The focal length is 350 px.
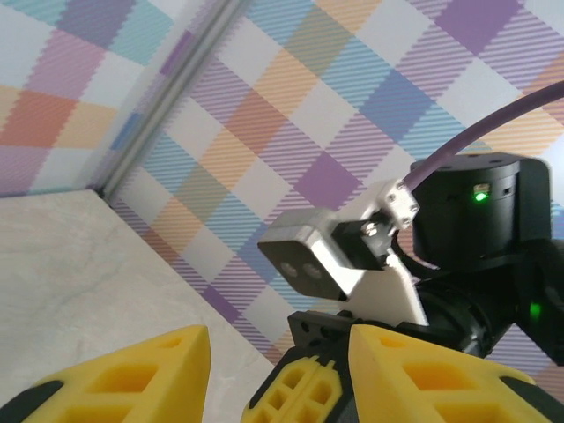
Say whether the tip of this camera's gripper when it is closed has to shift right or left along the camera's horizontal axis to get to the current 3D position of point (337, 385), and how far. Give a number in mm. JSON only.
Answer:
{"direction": "right", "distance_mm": 24}

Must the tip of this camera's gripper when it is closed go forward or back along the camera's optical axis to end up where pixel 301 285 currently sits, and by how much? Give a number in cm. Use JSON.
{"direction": "forward", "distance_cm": 8.3}

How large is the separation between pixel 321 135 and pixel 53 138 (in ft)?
1.415

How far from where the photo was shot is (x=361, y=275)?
0.161 m

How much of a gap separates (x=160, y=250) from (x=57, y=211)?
0.731 ft

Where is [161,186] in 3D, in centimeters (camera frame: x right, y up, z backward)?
(-23.6, 5.4, -70.8)

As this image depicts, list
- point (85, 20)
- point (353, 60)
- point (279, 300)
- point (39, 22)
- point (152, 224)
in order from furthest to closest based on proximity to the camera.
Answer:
point (152, 224) → point (279, 300) → point (353, 60) → point (85, 20) → point (39, 22)

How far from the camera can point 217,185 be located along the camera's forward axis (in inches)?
26.73

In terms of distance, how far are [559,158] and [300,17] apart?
477 millimetres

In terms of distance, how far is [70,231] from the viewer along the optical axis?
0.535 metres

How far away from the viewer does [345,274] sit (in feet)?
0.510

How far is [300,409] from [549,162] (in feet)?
1.956

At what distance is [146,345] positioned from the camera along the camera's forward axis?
7.8 cm

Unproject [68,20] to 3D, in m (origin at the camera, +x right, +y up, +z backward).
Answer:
(-0.251, 0.231, -0.412)

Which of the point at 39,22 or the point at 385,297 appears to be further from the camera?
the point at 39,22

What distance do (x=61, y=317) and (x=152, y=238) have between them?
1.064ft

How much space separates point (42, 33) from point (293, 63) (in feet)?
1.225

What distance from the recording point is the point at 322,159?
0.623m

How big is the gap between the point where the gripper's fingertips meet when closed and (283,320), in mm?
616

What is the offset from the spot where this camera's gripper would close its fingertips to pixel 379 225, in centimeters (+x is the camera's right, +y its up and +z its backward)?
(4.2, 3.0, -5.2)

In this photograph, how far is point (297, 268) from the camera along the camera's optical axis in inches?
6.53

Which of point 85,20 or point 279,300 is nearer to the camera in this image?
point 85,20

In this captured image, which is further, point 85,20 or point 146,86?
point 146,86

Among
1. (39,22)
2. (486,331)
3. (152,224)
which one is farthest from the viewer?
(152,224)

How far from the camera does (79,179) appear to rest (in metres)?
0.648

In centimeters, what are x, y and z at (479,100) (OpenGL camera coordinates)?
(32.5, 17.9, -54.8)

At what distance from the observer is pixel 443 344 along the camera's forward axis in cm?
14.5
